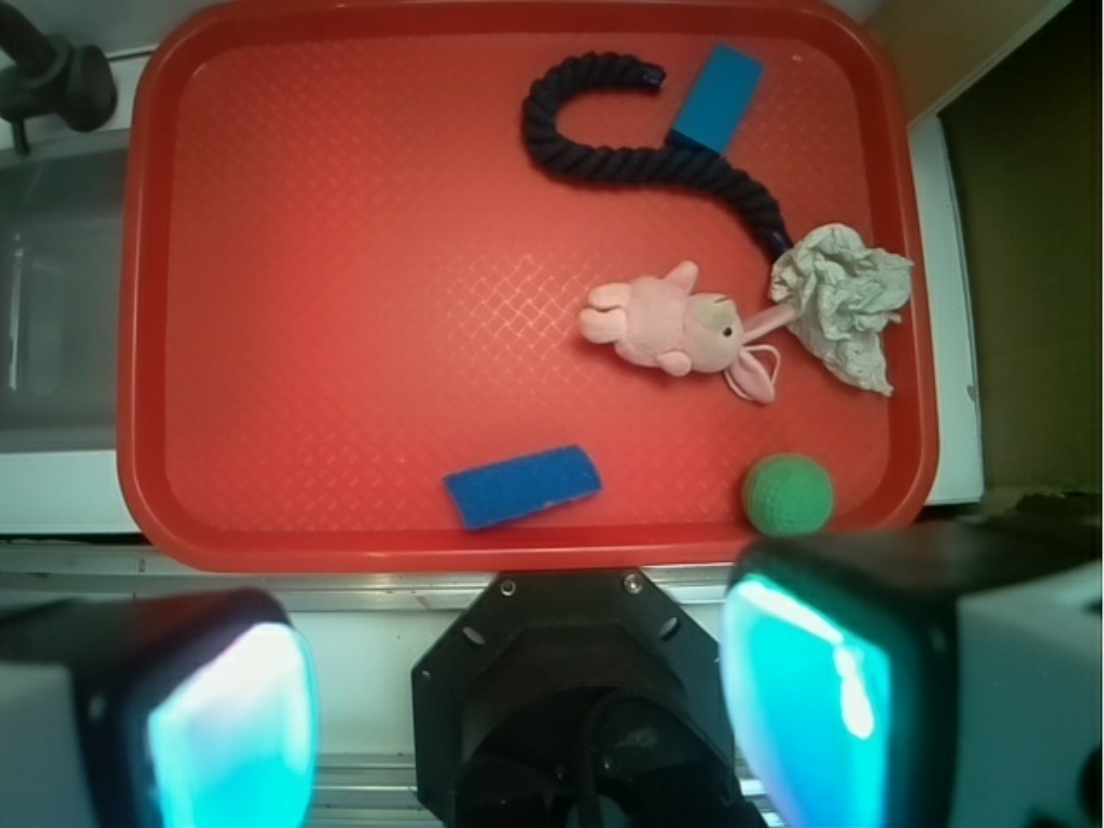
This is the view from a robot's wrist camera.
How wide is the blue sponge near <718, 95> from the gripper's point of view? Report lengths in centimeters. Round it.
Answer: roughly 3 centimeters
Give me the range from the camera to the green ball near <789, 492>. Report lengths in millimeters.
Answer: Its depth is about 251 millimeters.
